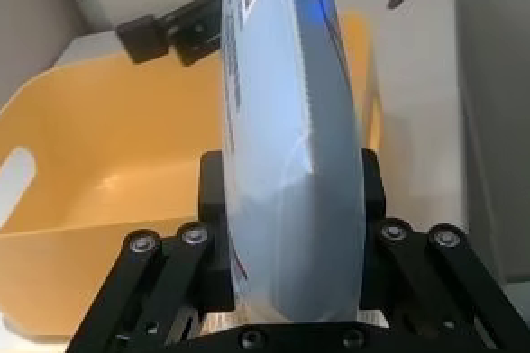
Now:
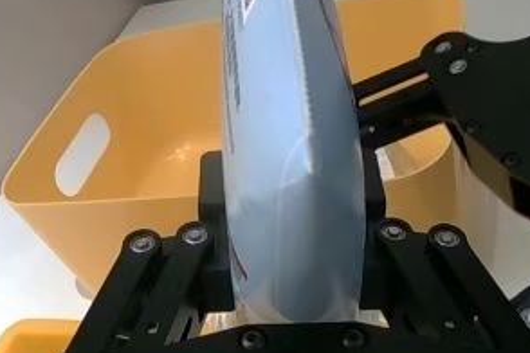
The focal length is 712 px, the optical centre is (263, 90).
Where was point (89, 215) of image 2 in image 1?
[14, 248]
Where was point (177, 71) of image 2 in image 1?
[101, 101]
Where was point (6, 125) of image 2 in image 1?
out of view
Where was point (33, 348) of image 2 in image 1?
out of view
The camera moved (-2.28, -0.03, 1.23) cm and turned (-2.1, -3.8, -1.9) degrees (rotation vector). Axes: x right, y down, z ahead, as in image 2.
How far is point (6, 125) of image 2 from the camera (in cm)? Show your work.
Match in image 1: out of view, so can't triangulate
Depth by eye ≈ 73.7 cm
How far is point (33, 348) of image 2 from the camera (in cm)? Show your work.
Match in image 1: out of view, so can't triangulate
Depth by eye ≈ 38.0 cm
